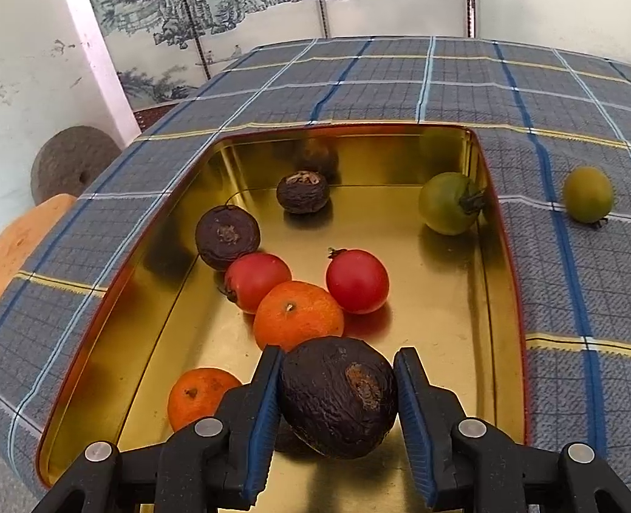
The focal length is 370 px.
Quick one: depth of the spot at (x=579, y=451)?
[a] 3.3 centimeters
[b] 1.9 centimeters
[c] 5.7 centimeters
[c] 5.7 centimeters
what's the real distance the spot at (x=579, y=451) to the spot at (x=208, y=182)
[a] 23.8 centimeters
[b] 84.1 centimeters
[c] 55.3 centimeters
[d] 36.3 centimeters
[a] 23.8 centimeters
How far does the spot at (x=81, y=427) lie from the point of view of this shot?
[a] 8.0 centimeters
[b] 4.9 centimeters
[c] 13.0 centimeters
[c] 13.0 centimeters
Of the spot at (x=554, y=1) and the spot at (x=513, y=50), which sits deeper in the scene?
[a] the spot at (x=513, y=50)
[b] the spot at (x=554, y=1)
[b] the spot at (x=554, y=1)
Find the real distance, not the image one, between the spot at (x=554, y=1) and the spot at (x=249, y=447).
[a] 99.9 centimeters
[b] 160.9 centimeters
[a] 99.9 centimeters
